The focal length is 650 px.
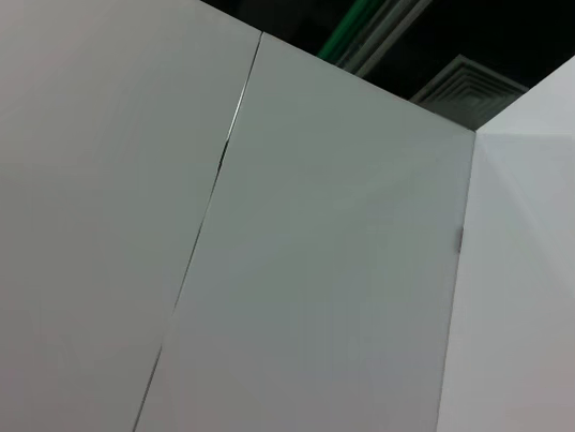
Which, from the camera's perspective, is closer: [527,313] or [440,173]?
[527,313]

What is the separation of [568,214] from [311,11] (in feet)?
4.768

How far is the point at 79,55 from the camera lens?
810mm

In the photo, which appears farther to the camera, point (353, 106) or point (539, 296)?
point (353, 106)

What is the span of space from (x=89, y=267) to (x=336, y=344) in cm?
31.9

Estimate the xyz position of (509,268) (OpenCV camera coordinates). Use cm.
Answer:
(28.9, 6.9, 84.3)

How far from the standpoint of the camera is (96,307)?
739 millimetres

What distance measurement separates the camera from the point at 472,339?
0.862 m

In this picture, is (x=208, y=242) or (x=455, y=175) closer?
(x=208, y=242)

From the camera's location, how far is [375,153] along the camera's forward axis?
939 millimetres

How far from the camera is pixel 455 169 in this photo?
989mm

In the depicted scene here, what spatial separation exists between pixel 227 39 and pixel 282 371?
1.483 feet

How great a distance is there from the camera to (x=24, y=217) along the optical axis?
735 millimetres

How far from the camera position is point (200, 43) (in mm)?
880

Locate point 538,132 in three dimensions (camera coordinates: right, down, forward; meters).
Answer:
(0.344, -0.115, 0.887)

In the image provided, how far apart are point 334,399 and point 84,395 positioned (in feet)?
0.978

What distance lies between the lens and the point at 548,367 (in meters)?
0.712

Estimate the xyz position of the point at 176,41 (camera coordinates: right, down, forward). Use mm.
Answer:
(-147, -231, 866)

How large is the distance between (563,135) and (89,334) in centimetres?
62.8

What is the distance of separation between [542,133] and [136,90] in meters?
0.540

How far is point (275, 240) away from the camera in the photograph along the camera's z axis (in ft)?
2.753
